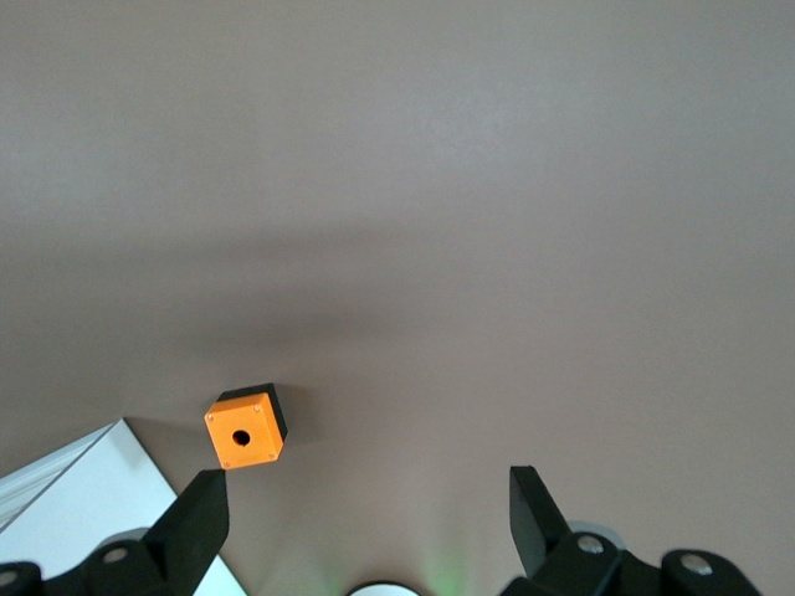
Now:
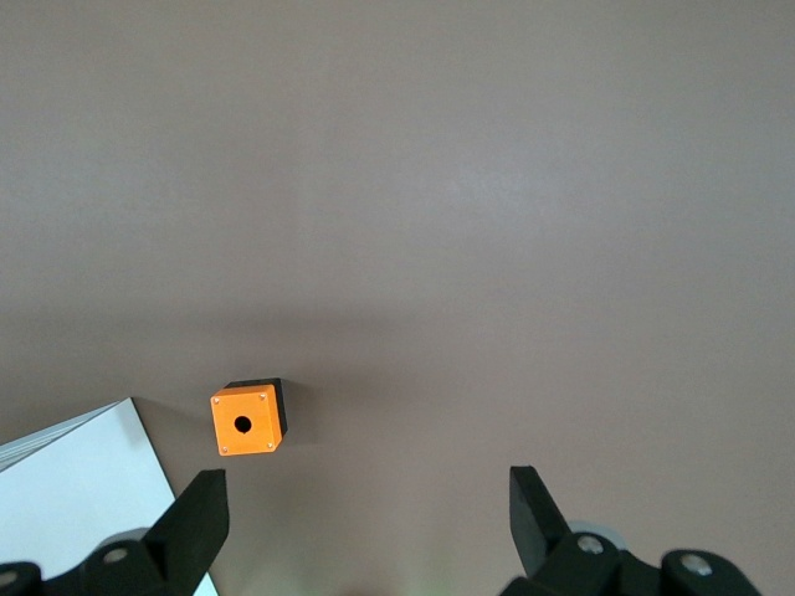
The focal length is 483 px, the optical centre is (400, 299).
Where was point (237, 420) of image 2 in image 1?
[235, 434]
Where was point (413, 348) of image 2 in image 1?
[406, 339]
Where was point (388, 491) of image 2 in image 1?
[396, 478]
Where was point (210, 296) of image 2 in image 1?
[188, 308]
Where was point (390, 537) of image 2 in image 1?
[403, 519]
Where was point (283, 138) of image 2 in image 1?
[241, 130]
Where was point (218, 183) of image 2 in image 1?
[176, 187]
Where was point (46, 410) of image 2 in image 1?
[38, 438]
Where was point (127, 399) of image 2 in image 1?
[119, 420]
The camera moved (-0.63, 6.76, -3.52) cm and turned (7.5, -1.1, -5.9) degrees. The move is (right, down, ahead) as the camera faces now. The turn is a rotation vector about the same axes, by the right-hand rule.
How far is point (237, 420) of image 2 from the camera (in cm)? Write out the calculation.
Match in image 1: (235, 434)
Lens distortion: small
Without the rotation = (235, 434) rotated by (-7.5, 1.1, 5.9) degrees = (221, 486)
Shift in y = 486 − 420 = 66 px
Pixels from centre = 486 − 299 = 187 px
Depth = (focal length × move down − pixels from centre × move ahead) / shift = (483 × 6.76 − 187 × (-3.52)) / 66 = (3265.08 − (-658.24)) / 66 = 3923.32 / 66 = 59.4 cm
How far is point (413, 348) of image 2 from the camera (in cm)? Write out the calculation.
Match in image 1: (406, 339)
Lens distortion: small
Without the rotation = (406, 339) rotated by (-7.5, 1.1, 5.9) degrees = (408, 405)
Shift in y = 405 − 348 = 57 px
Pixels from centre = 405 − 299 = 106 px
Depth = (focal length × move down − pixels from centre × move ahead) / shift = (483 × 6.76 − 106 × (-3.52)) / 57 = (3265.08 − (-373.12)) / 57 = 3638.2 / 57 = 63.8 cm
